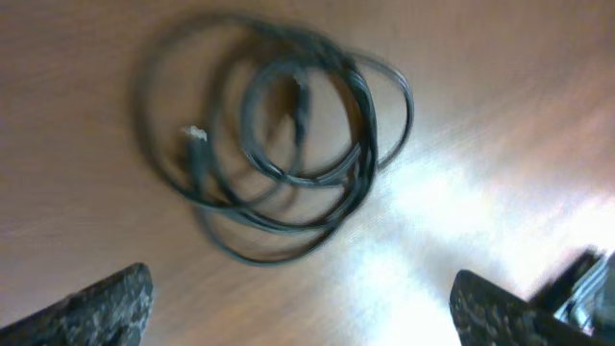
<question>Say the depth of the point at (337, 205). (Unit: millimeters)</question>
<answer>about 279 mm</answer>
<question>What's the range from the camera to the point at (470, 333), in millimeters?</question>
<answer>about 86 mm</answer>
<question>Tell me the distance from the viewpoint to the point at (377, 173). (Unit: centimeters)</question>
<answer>about 29.2 cm</answer>
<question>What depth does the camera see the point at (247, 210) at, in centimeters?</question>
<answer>about 23.8 cm</answer>
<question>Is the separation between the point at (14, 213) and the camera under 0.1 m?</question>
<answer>no</answer>
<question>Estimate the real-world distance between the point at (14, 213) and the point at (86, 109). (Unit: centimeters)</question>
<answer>about 7.4 cm</answer>
